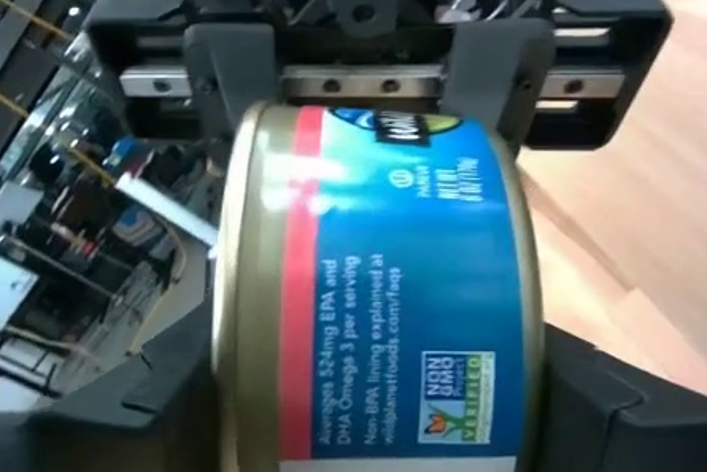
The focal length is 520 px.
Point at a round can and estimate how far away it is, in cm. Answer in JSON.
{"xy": [377, 307], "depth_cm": 7.1}
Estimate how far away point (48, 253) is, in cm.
412.7
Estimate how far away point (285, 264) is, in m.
0.073
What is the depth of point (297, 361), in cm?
7.0
